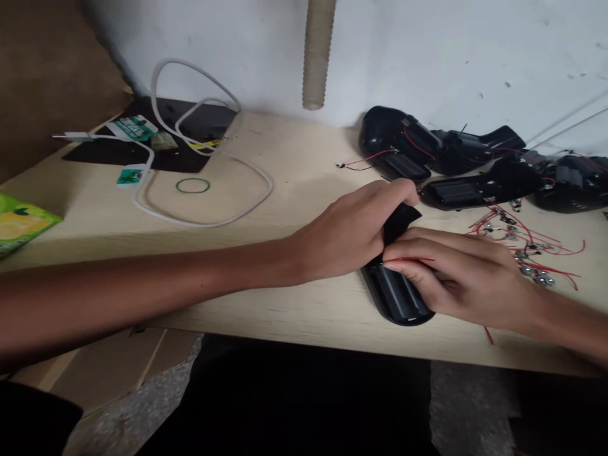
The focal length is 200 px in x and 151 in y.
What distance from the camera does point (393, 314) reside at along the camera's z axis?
0.505 ft

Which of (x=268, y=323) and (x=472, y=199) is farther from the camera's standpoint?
(x=472, y=199)

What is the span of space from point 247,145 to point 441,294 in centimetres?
31.5

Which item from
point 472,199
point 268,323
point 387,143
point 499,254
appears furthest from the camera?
point 387,143

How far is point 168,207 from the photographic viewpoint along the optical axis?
0.215m

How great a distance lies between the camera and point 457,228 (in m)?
0.232

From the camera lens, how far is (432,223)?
234 mm

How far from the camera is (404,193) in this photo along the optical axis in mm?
139

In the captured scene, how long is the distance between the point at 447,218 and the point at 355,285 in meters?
0.170

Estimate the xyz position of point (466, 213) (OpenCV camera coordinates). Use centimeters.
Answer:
(21.3, -2.6, 24.8)

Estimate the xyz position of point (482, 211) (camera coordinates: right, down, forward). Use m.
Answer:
(0.237, -0.029, 0.251)

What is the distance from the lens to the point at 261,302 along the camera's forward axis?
167 millimetres

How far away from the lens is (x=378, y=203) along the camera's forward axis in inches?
5.30

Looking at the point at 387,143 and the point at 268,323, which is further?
the point at 387,143

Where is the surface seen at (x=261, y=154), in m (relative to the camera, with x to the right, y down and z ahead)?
(-0.057, -0.136, 0.278)

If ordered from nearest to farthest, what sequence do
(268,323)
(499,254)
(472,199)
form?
(499,254) → (268,323) → (472,199)

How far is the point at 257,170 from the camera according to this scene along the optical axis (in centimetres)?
25.7

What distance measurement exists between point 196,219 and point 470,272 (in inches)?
9.07

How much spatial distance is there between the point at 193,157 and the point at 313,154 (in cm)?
15.8

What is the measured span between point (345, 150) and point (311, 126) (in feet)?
0.289

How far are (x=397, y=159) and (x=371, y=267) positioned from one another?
19.7 centimetres

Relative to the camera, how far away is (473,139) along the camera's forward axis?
28.9 cm
